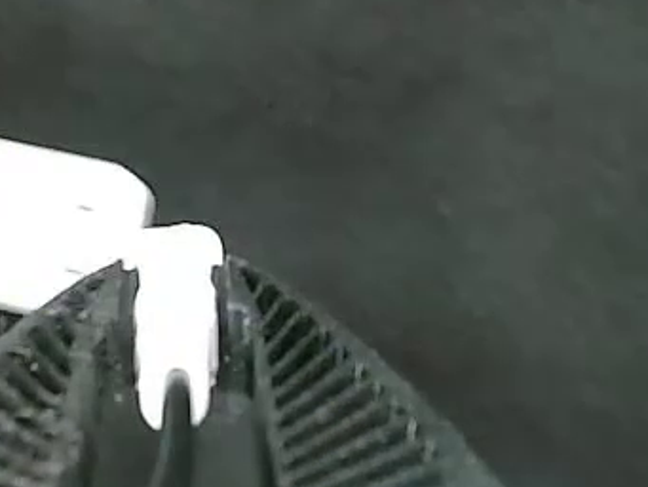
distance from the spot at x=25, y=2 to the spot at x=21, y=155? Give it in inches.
1.4in
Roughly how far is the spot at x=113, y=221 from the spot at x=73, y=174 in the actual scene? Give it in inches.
0.5in
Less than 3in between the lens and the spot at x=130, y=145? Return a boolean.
false
